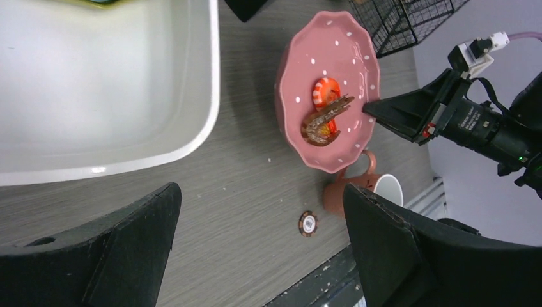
1. Depth reading at the pink dotted plate at (330, 51)?
~34.4 cm.
2. Compared with the jaws, is the pink dotted plate at (330, 51) on the left or the right?
Right.
